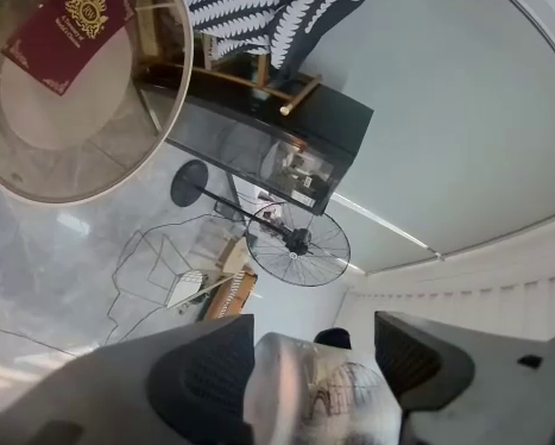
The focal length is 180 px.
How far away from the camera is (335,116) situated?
591 millimetres

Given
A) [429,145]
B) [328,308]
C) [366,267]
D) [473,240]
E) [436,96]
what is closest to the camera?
[436,96]

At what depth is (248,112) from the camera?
1.814 ft

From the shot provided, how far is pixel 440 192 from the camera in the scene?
3.209 feet

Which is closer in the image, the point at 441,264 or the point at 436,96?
the point at 436,96

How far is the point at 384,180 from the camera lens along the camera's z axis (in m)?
1.219

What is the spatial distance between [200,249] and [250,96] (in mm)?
2047

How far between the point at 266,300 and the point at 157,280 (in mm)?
2774

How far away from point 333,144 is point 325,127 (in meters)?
0.081

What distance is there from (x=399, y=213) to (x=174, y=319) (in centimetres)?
321.1

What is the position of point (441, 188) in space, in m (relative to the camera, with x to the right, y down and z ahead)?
(1.169, -0.259, 0.950)

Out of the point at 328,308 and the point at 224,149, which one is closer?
the point at 224,149

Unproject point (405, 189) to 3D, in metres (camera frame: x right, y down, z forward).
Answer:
(0.998, -0.268, 1.168)

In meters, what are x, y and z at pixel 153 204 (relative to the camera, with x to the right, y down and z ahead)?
(-0.935, -0.138, 1.267)

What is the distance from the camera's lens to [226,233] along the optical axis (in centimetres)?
279.0

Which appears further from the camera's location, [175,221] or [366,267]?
[366,267]

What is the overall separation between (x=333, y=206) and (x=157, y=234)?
172.3 cm

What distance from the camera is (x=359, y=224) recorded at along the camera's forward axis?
6.323 feet

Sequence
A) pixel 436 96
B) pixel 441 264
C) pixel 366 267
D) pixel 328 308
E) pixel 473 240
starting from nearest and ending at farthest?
1. pixel 436 96
2. pixel 473 240
3. pixel 441 264
4. pixel 366 267
5. pixel 328 308

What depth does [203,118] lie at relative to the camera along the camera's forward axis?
25.80 inches

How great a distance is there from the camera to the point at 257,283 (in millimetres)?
4037

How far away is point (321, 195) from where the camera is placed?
71.9 centimetres

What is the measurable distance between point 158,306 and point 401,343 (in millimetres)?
2422
